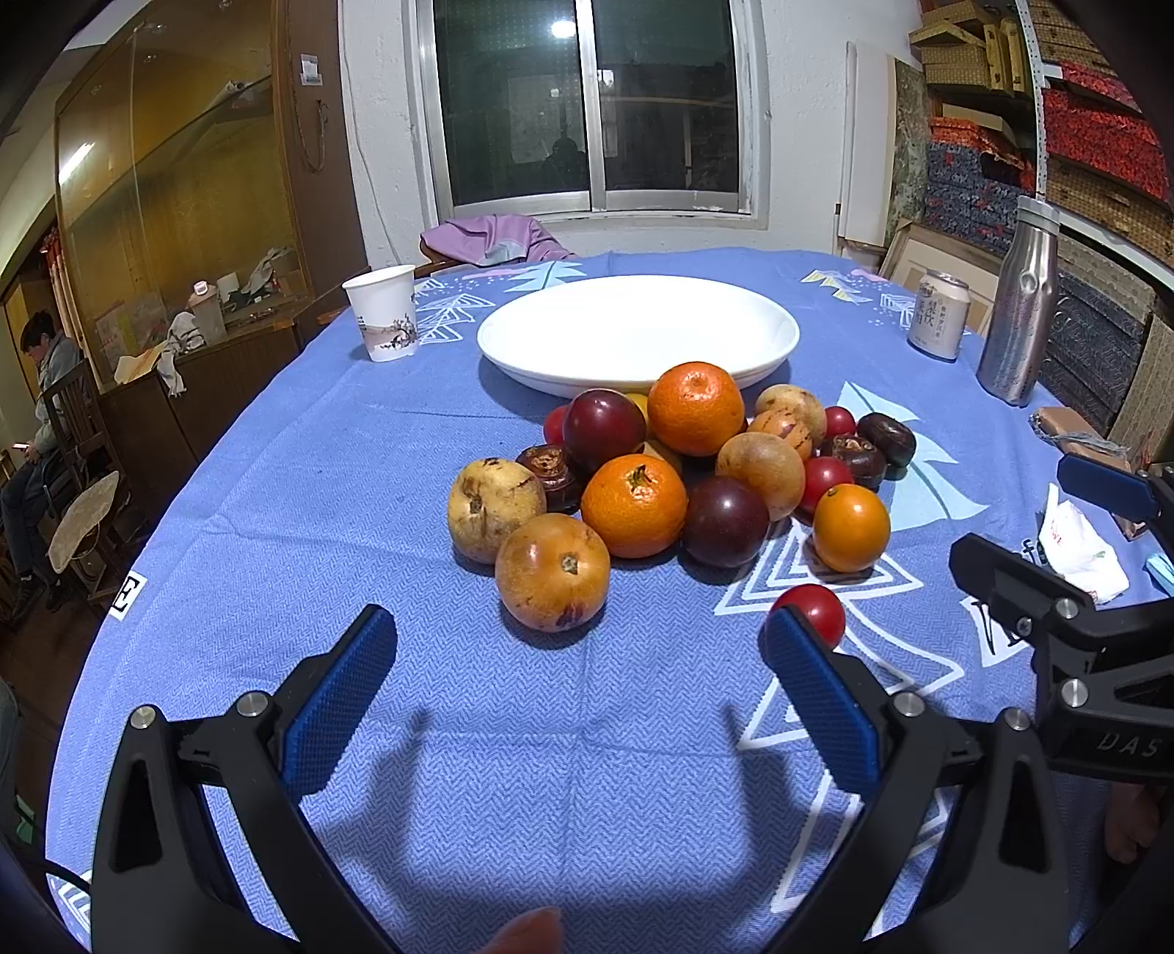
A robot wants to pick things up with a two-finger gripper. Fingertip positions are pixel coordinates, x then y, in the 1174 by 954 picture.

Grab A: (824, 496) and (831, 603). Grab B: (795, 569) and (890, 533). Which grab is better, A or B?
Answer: B

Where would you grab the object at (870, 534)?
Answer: [[806, 562], [891, 555]]

